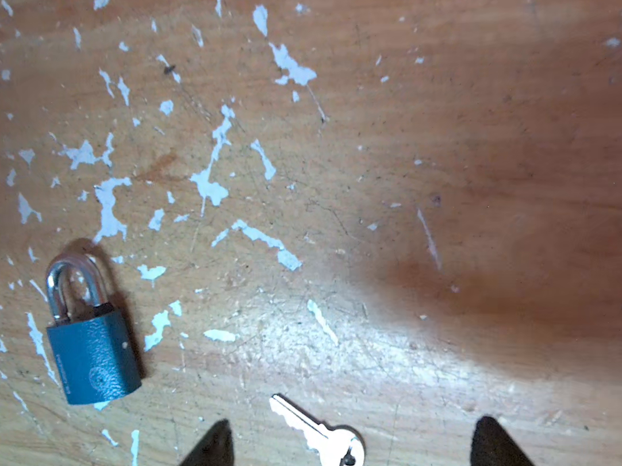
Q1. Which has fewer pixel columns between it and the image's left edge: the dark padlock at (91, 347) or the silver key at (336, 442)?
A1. The dark padlock.

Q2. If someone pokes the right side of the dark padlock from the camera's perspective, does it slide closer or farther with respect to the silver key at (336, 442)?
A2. Farther.

